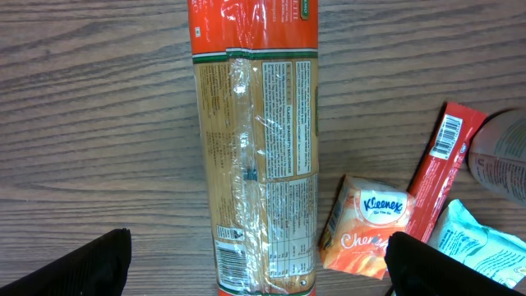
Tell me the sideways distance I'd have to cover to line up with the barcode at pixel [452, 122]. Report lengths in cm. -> 14 to the right
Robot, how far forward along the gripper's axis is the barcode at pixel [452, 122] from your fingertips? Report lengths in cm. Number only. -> 12
